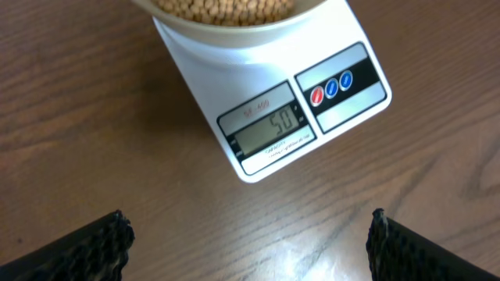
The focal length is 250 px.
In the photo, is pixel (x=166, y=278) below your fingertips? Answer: yes
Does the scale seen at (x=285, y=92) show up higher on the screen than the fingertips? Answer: yes
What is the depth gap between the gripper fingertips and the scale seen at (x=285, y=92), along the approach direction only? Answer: 13.9 centimetres
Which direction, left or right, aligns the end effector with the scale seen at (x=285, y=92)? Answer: right
